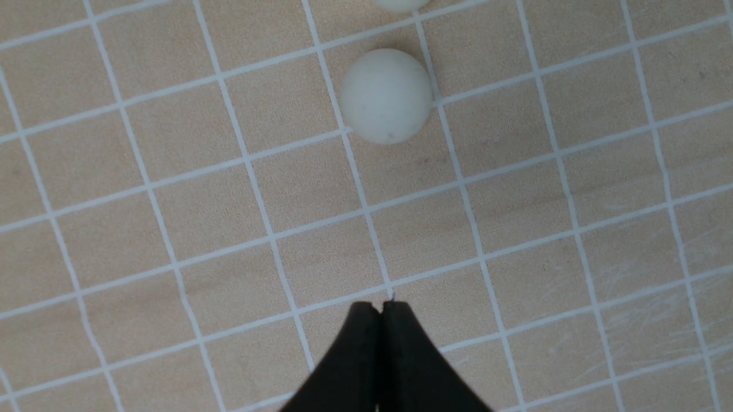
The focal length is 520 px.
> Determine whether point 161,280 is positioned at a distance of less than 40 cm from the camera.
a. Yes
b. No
a. Yes
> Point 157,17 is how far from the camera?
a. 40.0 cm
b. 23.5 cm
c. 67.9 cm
b. 23.5 cm
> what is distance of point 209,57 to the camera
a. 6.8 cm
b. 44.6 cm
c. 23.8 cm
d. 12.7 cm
c. 23.8 cm
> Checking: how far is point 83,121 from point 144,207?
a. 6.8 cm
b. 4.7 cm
b. 4.7 cm
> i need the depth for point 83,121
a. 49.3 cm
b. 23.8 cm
b. 23.8 cm
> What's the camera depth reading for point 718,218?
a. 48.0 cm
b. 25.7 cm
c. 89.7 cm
b. 25.7 cm
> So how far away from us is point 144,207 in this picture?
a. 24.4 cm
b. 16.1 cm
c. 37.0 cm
a. 24.4 cm
